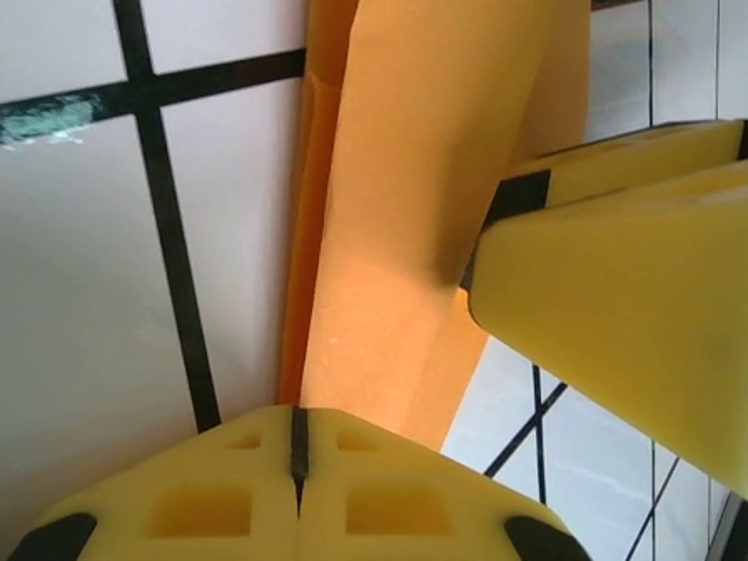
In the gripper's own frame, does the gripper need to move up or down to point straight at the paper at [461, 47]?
Up

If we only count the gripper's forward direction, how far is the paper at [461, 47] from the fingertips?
3.4 centimetres

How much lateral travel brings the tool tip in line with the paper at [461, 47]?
Right 2.5 centimetres

